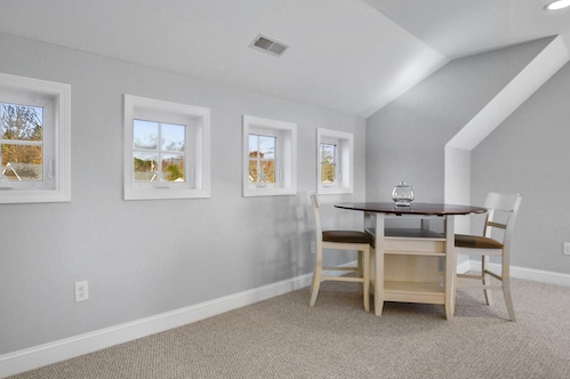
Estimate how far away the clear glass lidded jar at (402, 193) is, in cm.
324.2
